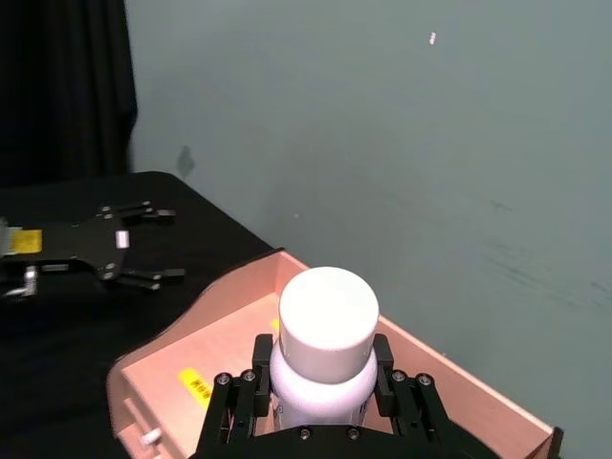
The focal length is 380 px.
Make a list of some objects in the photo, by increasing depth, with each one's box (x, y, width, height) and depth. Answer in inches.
1. pink wooden box: [107, 251, 454, 208], 10.8 in
2. black curtain: [0, 0, 137, 186], 33.1 in

